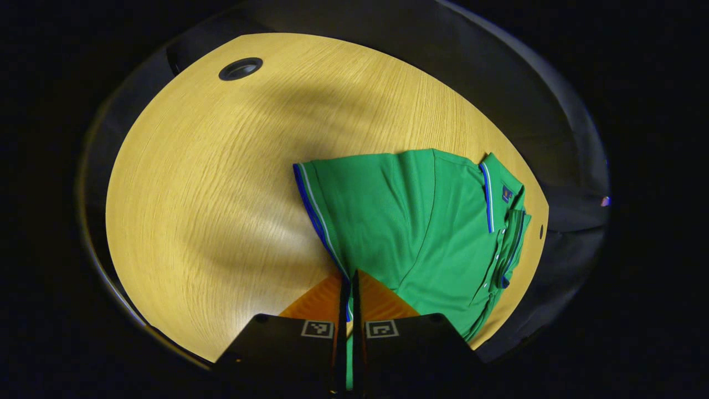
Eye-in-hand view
Along the camera's viewing axis, pixel (254, 221) is 11.4 cm out.
Of pixel (237, 228) and pixel (310, 126), nearest the camera position is pixel (237, 228).
Seen from the camera, pixel (357, 122) lies at a depth of 14.5 cm.
The z-distance from the camera to pixel (305, 123) is 13.1 cm.
